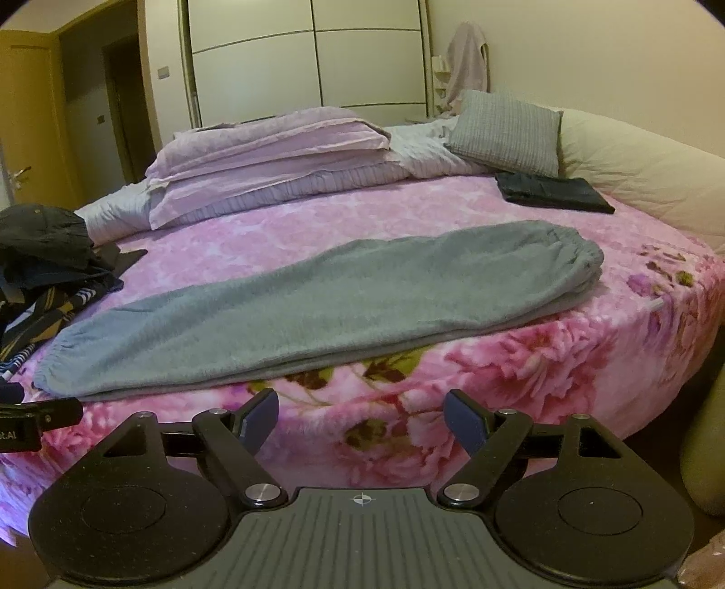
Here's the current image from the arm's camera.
Please tell me the depth of the surface at (630,229) as seen from the camera.
The surface at (630,229) sits about 65.2 centimeters away.
Work out how far the grey cushion @ (507,132) is from the camera's viewpoint.
That's 101.8 centimeters.
In three-dimensional space, how far apart are the folded dark garment @ (550,193) and the grey cushion @ (507,132)?
The distance is about 37.2 centimeters.
If I'm looking through this camera, how far away is the folded dark garment @ (550,193)?
82.1 centimeters or so.
distance from camera to the surface at (437,73)?
215.0 centimeters from the camera.
Checking: how far is the surface at (122,135) from my camera right now?
About 230.1 centimeters from the camera.
